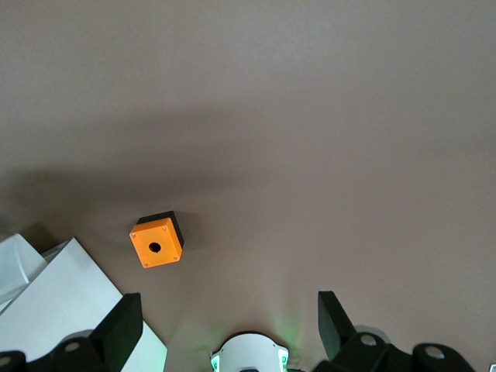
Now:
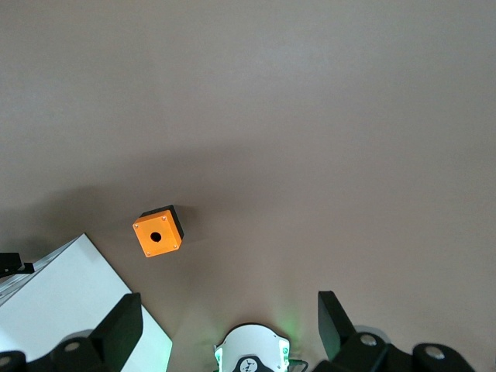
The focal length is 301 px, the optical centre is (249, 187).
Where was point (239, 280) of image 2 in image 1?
[239, 288]
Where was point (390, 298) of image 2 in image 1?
[393, 309]
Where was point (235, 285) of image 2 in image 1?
[236, 293]
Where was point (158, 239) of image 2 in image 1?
[157, 250]
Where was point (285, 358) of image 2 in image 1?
[284, 367]
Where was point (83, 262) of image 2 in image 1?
[73, 271]
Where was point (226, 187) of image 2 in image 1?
[232, 194]
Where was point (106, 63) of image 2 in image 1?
[101, 51]
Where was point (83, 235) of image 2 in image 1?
[73, 239]
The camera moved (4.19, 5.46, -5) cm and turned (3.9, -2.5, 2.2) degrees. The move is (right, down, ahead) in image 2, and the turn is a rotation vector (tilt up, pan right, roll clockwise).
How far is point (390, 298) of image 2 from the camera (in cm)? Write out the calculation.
Match in image 1: (393, 309)
Lens distortion: small
With the camera's turn undone = (393, 309) rotated by (-3.9, 2.5, -2.2) degrees = (420, 330)
Disparity in y = 330 - 298 = 32 px
Pixels from centre = 330 - 187 = 143 px
Depth = (focal length × move down - pixels from centre × move ahead) / disparity = (301 × 5.46 - 143 × (-5)) / 32 = (1643.46 - (-715)) / 32 = 2358.46 / 32 = 73.7 cm
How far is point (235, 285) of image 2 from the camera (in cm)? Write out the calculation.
Match in image 1: (236, 293)
Lens distortion: small
With the camera's turn undone = (236, 293) rotated by (-3.9, 2.5, -2.2) degrees = (254, 317)
Disparity in y = 317 - 285 = 32 px
Pixels from centre = 317 - 187 = 130 px
Depth = (focal length × move down - pixels from centre × move ahead) / disparity = (301 × 5.46 - 130 × (-5)) / 32 = (1643.46 - (-650)) / 32 = 2293.46 / 32 = 71.7 cm
